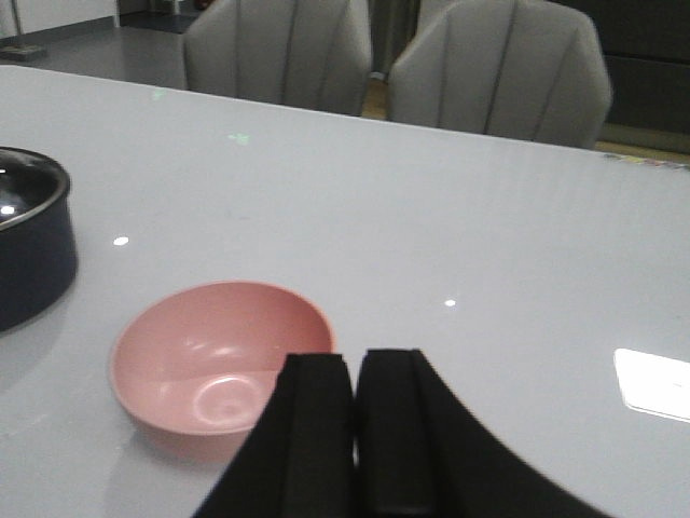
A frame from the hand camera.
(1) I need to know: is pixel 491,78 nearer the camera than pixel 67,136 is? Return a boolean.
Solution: False
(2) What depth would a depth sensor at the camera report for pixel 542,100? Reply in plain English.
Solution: The depth is 117.0 centimeters.
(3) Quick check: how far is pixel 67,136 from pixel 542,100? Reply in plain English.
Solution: I'd say 94.0 centimeters.
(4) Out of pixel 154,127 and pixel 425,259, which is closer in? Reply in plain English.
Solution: Going with pixel 425,259.
